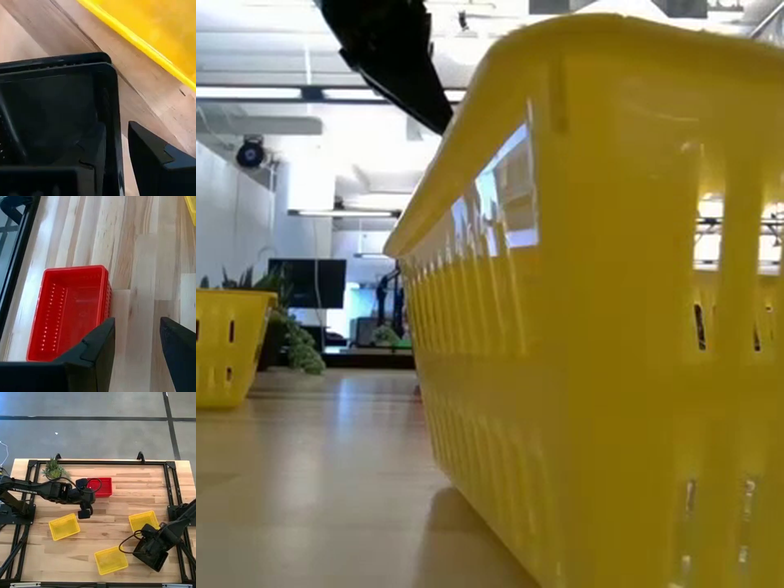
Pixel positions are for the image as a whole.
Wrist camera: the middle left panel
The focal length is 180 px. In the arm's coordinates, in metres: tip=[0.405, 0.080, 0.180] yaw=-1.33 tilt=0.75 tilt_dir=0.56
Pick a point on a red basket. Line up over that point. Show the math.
Red basket: pixel (70, 310)
Going straight down, the gripper lands at: (164, 347)
Error right in the image ≈ -0.167 m
Error up in the image ≈ 0.071 m
Image right, in the arm's axes = (cos(yaw), sin(yaw)) = (cos(-1.33), sin(-1.33)) = (0.238, -0.971)
Image up, in the arm's axes = (-sin(yaw), cos(yaw)) = (0.971, 0.238)
Move = error right * image right + error up * image up = -0.167 * (0.238, -0.971) + 0.071 * (0.971, 0.238) = (0.029, 0.179) m
Target = tip + move = (0.405, 0.080) + (0.029, 0.179) = (0.434, 0.259) m
Distance to move = sqrt(0.029^2 + 0.179^2) = 0.181 m
Lined up before moving (within 0.02 m)? 0.181 >= 0.02, so no
